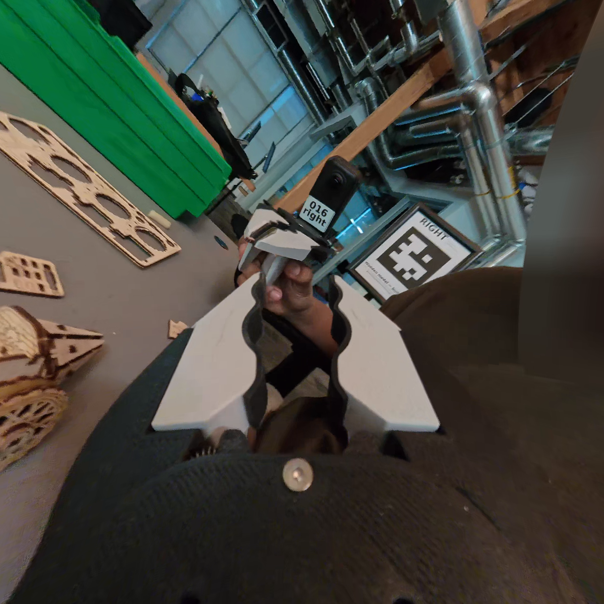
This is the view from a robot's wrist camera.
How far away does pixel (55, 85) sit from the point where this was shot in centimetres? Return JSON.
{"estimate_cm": 28.1}
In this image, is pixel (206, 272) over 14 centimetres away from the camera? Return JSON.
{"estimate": true}
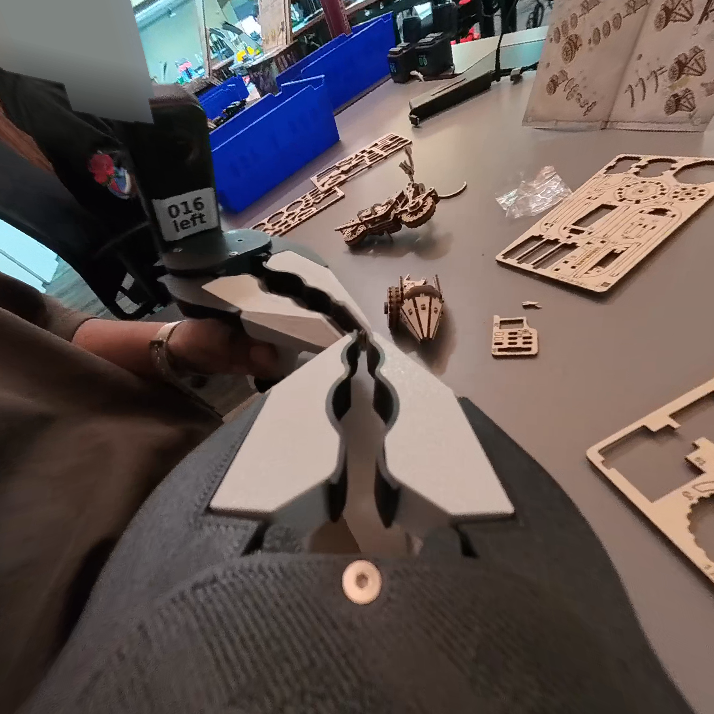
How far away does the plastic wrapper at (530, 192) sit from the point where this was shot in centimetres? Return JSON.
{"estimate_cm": 30.8}
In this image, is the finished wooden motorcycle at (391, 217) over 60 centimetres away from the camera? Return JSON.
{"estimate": false}
